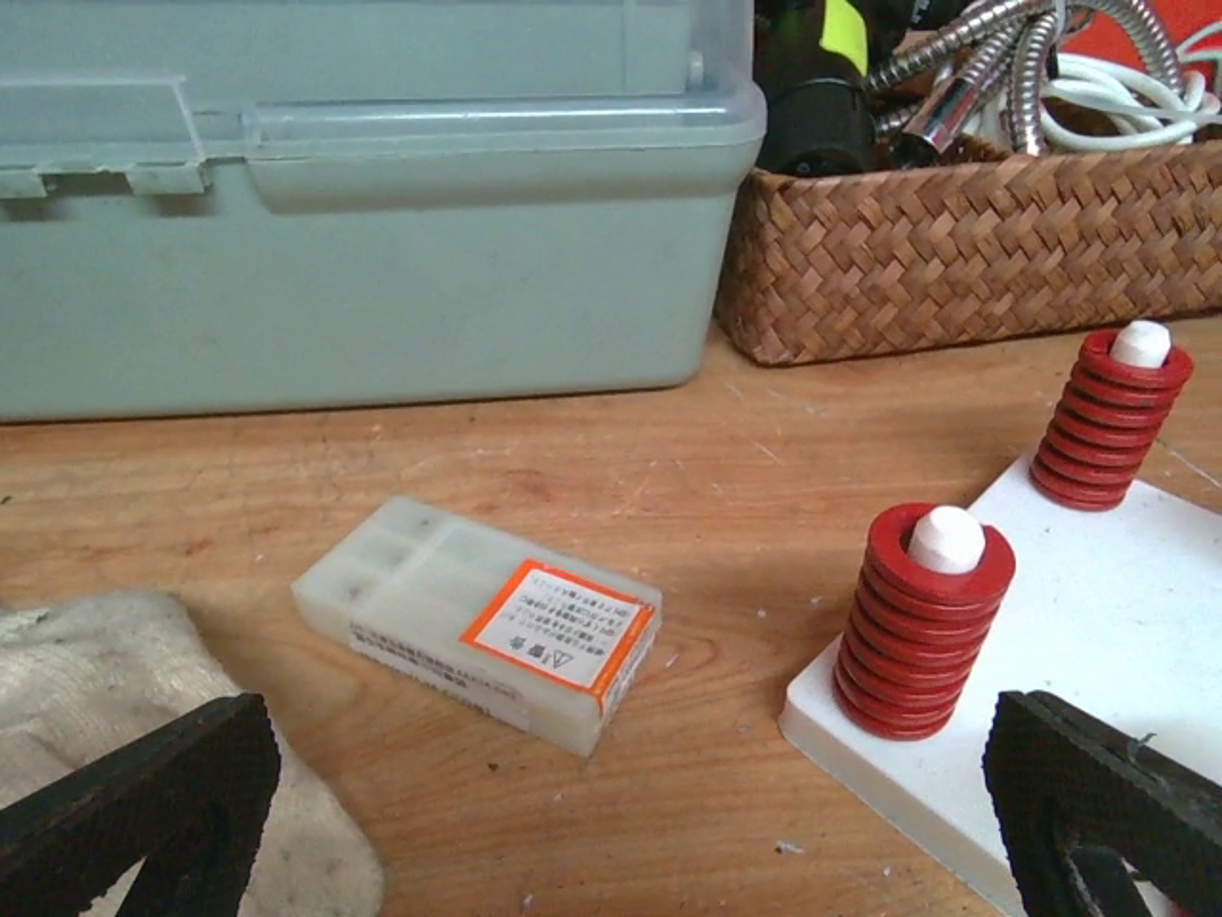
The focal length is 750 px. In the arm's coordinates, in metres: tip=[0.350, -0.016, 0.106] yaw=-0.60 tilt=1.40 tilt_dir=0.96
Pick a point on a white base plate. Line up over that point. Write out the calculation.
White base plate: pixel (1110, 621)
Spot straight below the gripper: below the picture
Offset right in the picture: about 0.135 m
Offset up in the picture: about 0.085 m
Picture right, in the arm's axes = (cos(yaw), sin(yaw)) = (cos(-0.60), sin(-0.60)) = (0.825, -0.565)
Picture up, in the arm's axes = (-sin(yaw), cos(yaw)) = (0.565, 0.825)
Move = offset right * picture right + offset up * picture up = 0.135 * (0.825, -0.565) + 0.085 * (0.565, 0.825) = (0.159, -0.006) m
Goal = tip + move = (0.350, -0.016) + (0.159, -0.006) = (0.509, -0.022) m
Distance to move = sqrt(0.159^2 + (-0.006)^2) = 0.159 m
Already lined up (within 0.02 m)? 0.159 >= 0.02, so no
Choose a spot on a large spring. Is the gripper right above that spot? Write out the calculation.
Large spring: pixel (919, 621)
Spot straight below the gripper: below the picture
Offset right in the picture: about 0.059 m
Offset up in the picture: about 0.048 m
Picture right, in the arm's axes = (cos(yaw), sin(yaw)) = (cos(-0.60), sin(-0.60)) = (0.825, -0.565)
Picture up, in the arm's axes = (-sin(yaw), cos(yaw)) = (0.565, 0.825)
Move = offset right * picture right + offset up * picture up = 0.059 * (0.825, -0.565) + 0.048 * (0.565, 0.825) = (0.076, 0.006) m
Goal = tip + move = (0.350, -0.016) + (0.076, 0.006) = (0.426, -0.010) m
Distance to move = sqrt(0.076^2 + 0.006^2) = 0.076 m
Lined up (within 0.02 m)? 0.076 >= 0.02, so no
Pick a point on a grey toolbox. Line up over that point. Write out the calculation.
Grey toolbox: pixel (273, 205)
Spot straight below the gripper: below the picture
Offset right in the picture: about -0.115 m
Offset up in the picture: about 0.186 m
Picture right, in the arm's axes = (cos(yaw), sin(yaw)) = (cos(-0.60), sin(-0.60)) = (0.825, -0.565)
Picture up, in the arm's axes = (-sin(yaw), cos(yaw)) = (0.565, 0.825)
Move = offset right * picture right + offset up * picture up = -0.115 * (0.825, -0.565) + 0.186 * (0.565, 0.825) = (0.010, 0.218) m
Goal = tip + move = (0.350, -0.016) + (0.010, 0.218) = (0.360, 0.202) m
Distance to move = sqrt(0.010^2 + 0.218^2) = 0.218 m
Already lined up (within 0.02 m)? 0.218 >= 0.02, so no
